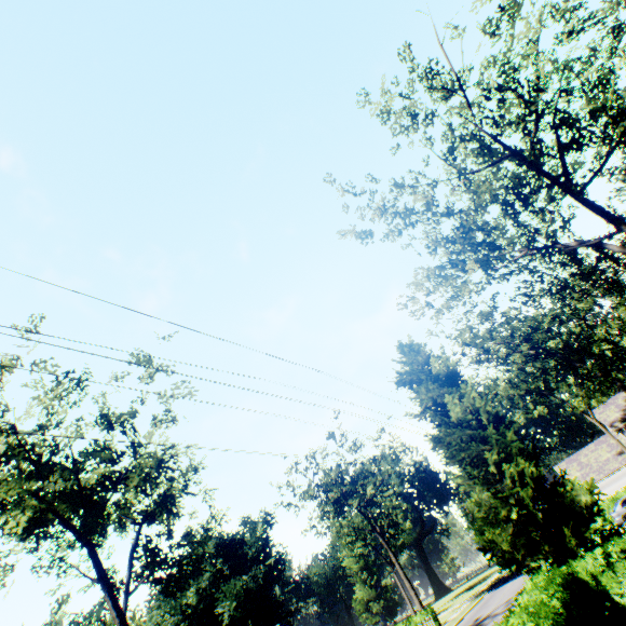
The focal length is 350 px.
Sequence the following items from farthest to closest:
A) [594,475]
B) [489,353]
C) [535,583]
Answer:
[594,475] → [489,353] → [535,583]

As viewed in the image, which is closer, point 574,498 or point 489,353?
point 574,498

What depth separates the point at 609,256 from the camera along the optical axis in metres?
17.2

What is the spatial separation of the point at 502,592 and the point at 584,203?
122ft

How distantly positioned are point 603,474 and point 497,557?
146 feet

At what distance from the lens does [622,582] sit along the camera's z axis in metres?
11.1

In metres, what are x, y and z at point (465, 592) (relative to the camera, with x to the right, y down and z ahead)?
(26.41, 48.01, 58.33)

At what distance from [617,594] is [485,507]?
6.30 meters

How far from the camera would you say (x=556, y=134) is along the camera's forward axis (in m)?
16.9

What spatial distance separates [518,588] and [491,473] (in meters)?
19.3

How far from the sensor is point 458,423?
2068 cm

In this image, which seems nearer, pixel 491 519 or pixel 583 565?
pixel 583 565

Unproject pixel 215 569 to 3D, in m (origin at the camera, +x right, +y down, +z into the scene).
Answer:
(-14.58, 38.70, 52.25)

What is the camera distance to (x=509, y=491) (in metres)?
17.7

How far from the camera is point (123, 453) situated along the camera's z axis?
20.6 m

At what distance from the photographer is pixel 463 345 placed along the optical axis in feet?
147

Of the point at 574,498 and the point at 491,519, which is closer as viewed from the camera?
the point at 574,498

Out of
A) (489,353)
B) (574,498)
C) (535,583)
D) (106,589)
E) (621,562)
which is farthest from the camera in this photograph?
(489,353)

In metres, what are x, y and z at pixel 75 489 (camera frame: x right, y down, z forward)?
(-14.90, 11.11, 22.06)

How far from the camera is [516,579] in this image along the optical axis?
36266 millimetres

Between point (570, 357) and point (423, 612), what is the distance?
33.7 meters

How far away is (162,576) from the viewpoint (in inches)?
863

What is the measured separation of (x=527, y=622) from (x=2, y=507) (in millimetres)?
24036
